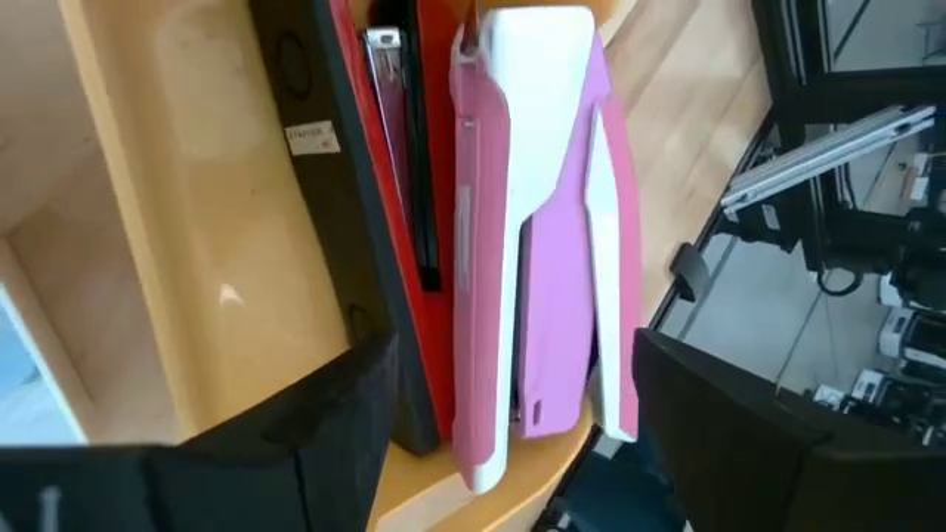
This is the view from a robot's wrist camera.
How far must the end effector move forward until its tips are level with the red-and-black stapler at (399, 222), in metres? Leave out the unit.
0.058
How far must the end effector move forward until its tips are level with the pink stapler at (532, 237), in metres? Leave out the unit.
0.054
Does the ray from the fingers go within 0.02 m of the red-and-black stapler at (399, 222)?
no
